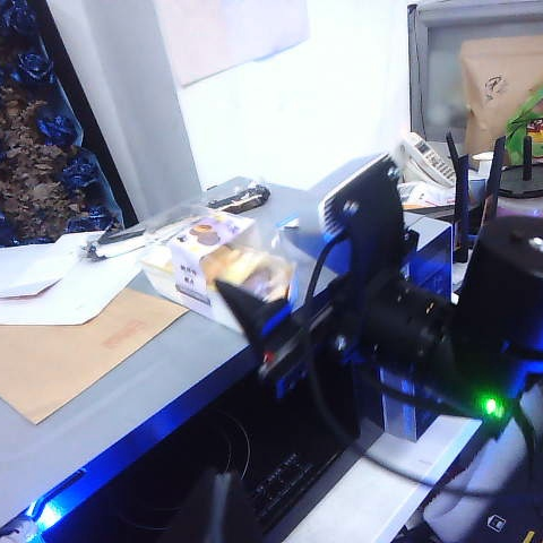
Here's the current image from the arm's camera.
Toward the tub @ (207, 255), the brown envelope @ (37, 356) must move in the image in this vertical direction: up.
In the image, the sideways direction away from the tub @ (207, 255) for the gripper is right.
To place the brown envelope @ (37, 356) at the tub @ (207, 255), the robot would have to move it horizontally to the right in the image.
